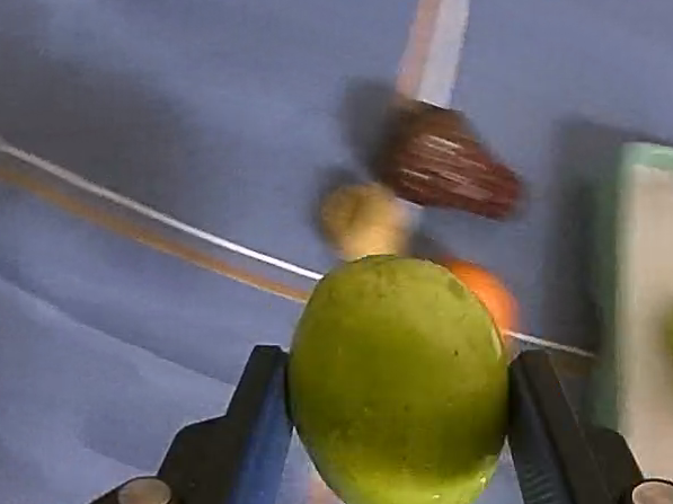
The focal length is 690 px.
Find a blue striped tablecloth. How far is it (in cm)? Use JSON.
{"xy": [43, 67], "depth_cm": 20.7}
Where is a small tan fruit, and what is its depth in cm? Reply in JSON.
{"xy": [364, 219], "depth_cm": 20.8}
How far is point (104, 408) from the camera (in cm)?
18.0
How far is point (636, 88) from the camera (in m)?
0.28
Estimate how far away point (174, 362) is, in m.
0.19
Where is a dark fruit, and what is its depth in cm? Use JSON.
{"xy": [449, 168], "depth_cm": 21.5}
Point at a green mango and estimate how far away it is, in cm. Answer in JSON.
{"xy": [398, 394], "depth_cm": 9.9}
